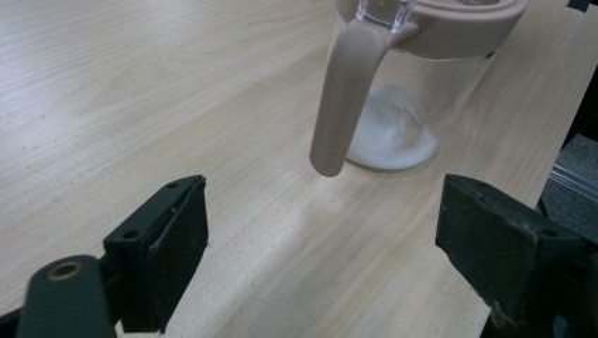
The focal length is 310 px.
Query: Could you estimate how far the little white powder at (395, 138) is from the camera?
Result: 17.1 centimeters.
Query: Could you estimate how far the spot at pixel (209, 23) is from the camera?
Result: 27.7 centimeters.
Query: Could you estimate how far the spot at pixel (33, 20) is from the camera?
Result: 25.2 centimeters.
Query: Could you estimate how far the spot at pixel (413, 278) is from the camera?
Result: 14.4 centimeters.
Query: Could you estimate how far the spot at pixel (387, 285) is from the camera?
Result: 14.1 centimeters.
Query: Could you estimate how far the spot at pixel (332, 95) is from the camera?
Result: 11.9 centimeters.
